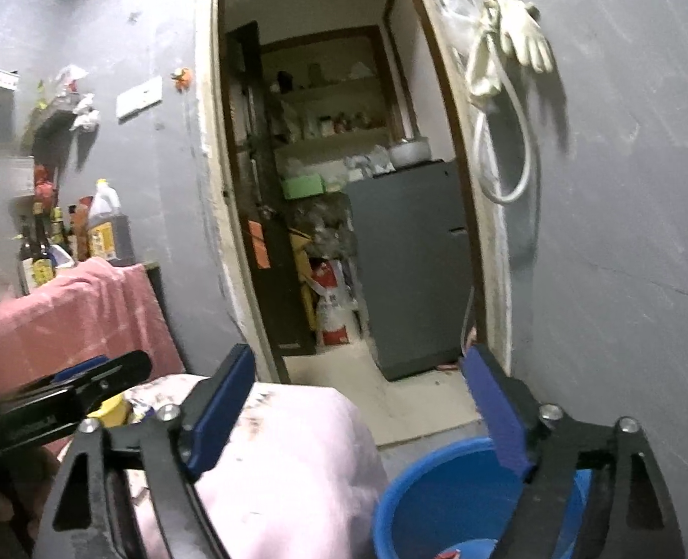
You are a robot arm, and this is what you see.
Is distance camera to the spot at (x=531, y=412) smaller than 0.5 ft?
[A] No [B] Yes
[B]
which one is more distant the spot at (x=284, y=53) or the grey cabinet at (x=411, y=265)
[A] the grey cabinet at (x=411, y=265) [B] the spot at (x=284, y=53)
[B]
How far does the camera sit from the spot at (x=317, y=163)?
[A] 13.1 ft [B] 6.5 ft
[B]
